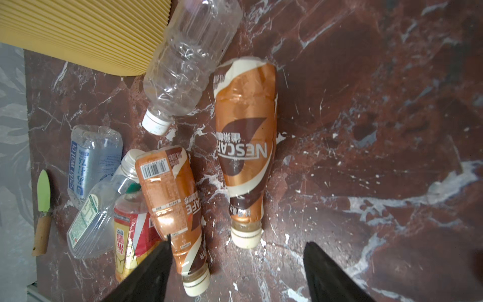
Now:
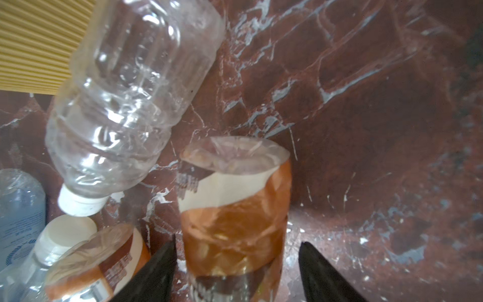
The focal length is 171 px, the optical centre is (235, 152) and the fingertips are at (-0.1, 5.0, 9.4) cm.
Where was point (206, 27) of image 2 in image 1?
[231, 8]
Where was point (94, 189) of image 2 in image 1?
[166, 106]
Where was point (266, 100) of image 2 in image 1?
[267, 54]
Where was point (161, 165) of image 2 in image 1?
[200, 109]
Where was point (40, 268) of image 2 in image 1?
[125, 178]
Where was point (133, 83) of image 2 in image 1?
[193, 38]
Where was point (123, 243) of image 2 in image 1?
[177, 147]
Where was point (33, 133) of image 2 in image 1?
[120, 105]
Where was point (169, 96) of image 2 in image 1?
[210, 48]
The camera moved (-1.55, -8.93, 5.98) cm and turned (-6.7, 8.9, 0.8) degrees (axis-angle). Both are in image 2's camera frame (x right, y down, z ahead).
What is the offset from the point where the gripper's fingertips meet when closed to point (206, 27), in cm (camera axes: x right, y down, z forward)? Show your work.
Same point in image 1: (231, 8)
Lens distortion: small, but non-square pixels can throw off triangulation
Estimated depth ≈ 8.5 cm
Right of the camera ≈ -1.5 cm
Down from the camera ≈ -5.8 cm
Offset = (right, down, depth) − fingertips = (-1.5, -5.8, 8.5) − (-0.1, 5.0, 9.4) = (-1.4, -10.8, -0.9) cm
Between the fingers? no
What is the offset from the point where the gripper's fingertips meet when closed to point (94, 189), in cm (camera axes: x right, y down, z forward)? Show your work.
Same point in image 1: (166, 106)
Lens distortion: small
Corrected for the turn = (166, 106) rotated by (6.7, -8.9, -0.8) degrees = (128, 80)
Shift in y = 80 − 189 = -109 px
Pixels from centre = 80 − 152 = -72 px
Depth = (focal length × move down − pixels from centre × move ahead) ÷ shift = (171 × (-8.93) − (-72) × 5.98) ÷ (-109) = (-1527.03 − (-430.56)) ÷ (-109) = -1096.47 ÷ (-109) = 10.1 cm
Right of the camera ≈ -8.4 cm
Down from the camera ≈ 2.0 cm
Offset = (right, down, depth) − fingertips = (-8.4, 2.0, 10.1) − (-0.1, 5.0, 9.4) = (-8.3, -3.0, 0.7) cm
Between the fingers? no
